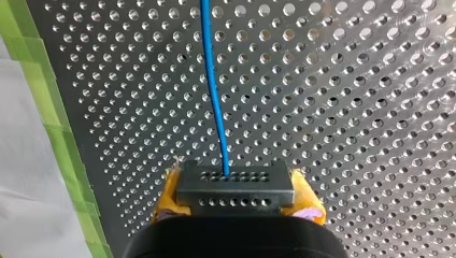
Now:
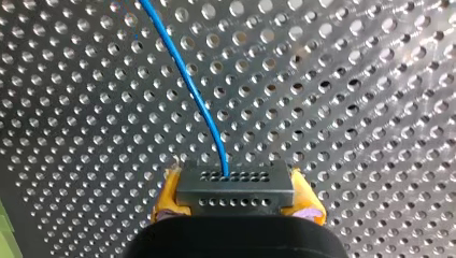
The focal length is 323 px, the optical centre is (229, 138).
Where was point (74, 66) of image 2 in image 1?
[173, 106]
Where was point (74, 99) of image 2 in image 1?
[168, 128]
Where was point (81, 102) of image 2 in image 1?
[173, 131]
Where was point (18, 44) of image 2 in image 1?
[129, 85]
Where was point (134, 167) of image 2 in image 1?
hidden
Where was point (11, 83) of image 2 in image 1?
[118, 111]
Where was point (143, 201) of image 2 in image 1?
hidden
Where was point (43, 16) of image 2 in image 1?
[153, 69]
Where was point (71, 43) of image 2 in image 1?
[173, 90]
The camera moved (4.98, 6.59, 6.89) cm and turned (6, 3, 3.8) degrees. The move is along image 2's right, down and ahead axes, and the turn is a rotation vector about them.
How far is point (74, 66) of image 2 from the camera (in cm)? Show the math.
In image 1: (173, 106)
Lens distortion: small
With the camera's turn undone = (173, 106) rotated by (-6, -3, -3.8) degrees = (155, 144)
Parallax in x = 155 - 74 = 81 px
Pixels from centre = 155 - 229 = -74 px
Depth = (focal length · move right - pixels from centre · move ahead) / parallax = (323 · 4.98 - (-74) · 6.89) / 81 = (1608.54 - (-509.86)) / 81 = 2118.4 / 81 = 26.2 cm
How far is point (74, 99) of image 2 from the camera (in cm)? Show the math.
In image 1: (168, 128)
Lens distortion: small
With the camera's turn undone = (168, 128) rotated by (-6, -3, -3.8) degrees = (151, 167)
Parallax in x = 151 - 74 = 77 px
Pixels from centre = 151 - 229 = -78 px
Depth = (focal length · move right - pixels from centre · move ahead) / parallax = (323 · 4.98 - (-78) · 6.89) / 77 = (1608.54 - (-537.42)) / 77 = 2145.96 / 77 = 27.9 cm
